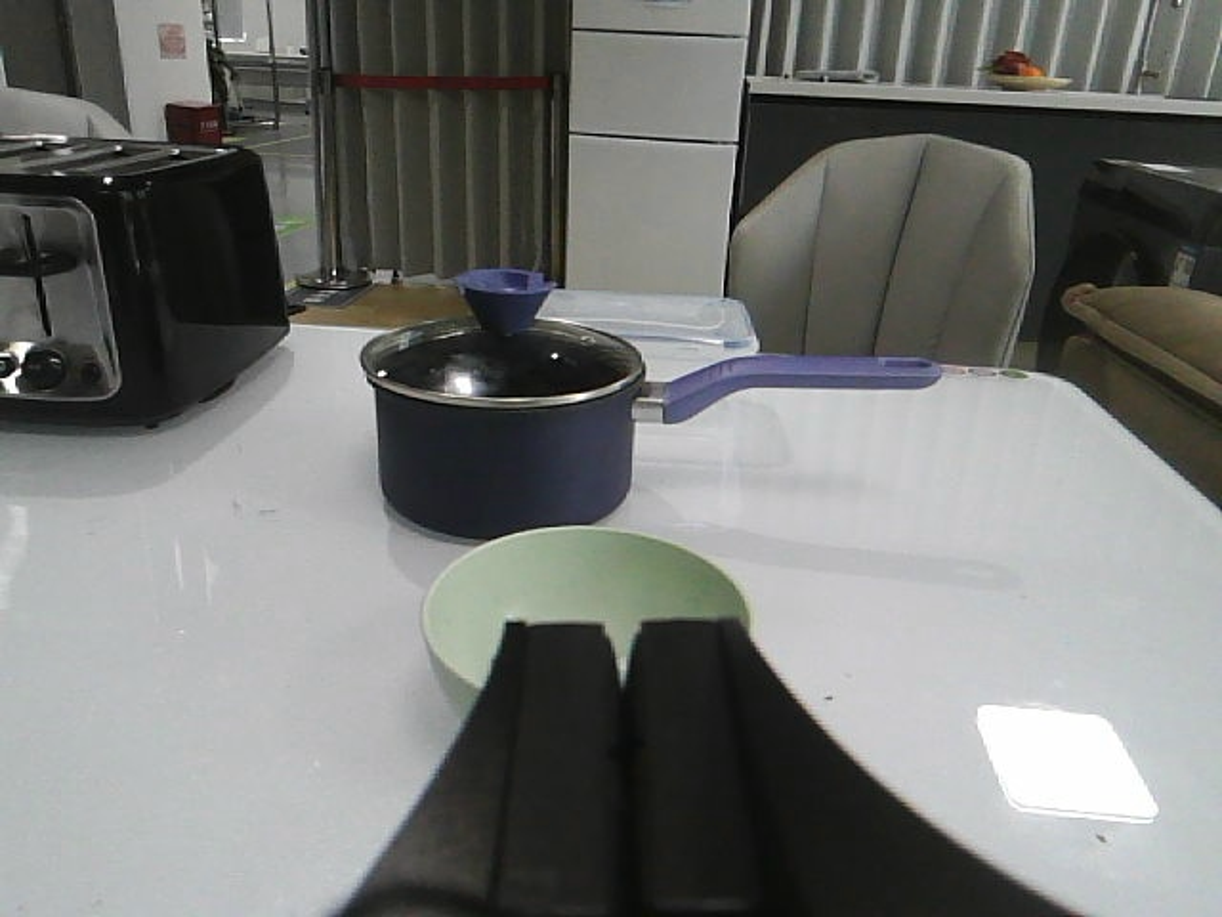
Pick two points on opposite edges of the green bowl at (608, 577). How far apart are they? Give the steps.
Real span ≈ 13.2 cm
Edge pixels: (427, 637), (716, 567)
Span in the image = √((716 - 427)² + (637 - 567)²) = 297 px
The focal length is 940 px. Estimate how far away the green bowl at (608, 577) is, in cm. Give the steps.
Distance from the camera = focal length · real span / span in the image = 940 · 13.2 / 297 = 41.8 cm
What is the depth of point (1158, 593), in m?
0.538
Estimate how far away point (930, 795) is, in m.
0.381
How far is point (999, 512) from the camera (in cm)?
62.6
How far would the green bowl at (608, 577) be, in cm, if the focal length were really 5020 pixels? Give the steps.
Distance from the camera = focal length · real span / span in the image = 5020 · 13.2 / 297 = 223.1 cm
